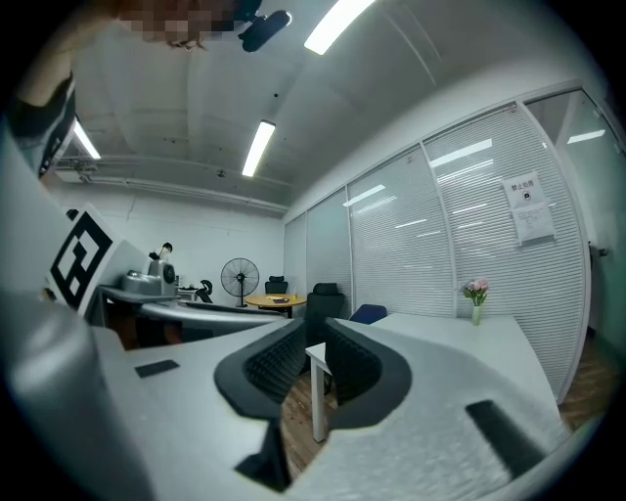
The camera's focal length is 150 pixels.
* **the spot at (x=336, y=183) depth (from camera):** 2203 millimetres
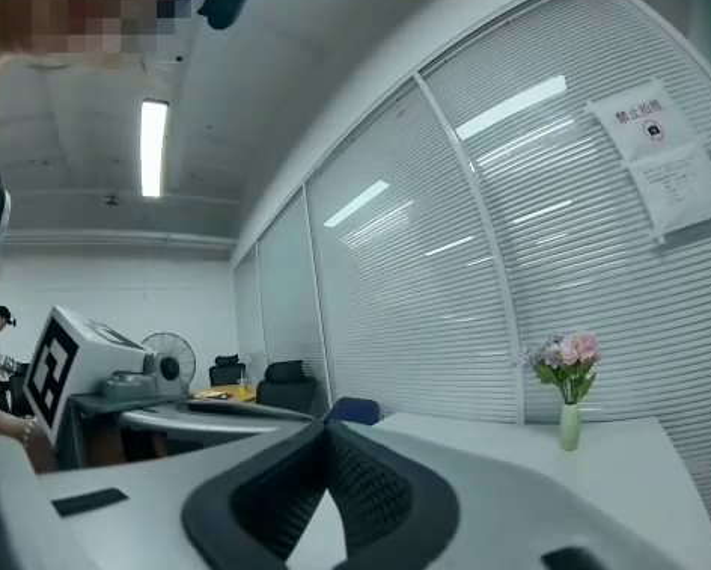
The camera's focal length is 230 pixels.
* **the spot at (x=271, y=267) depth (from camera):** 2162 millimetres
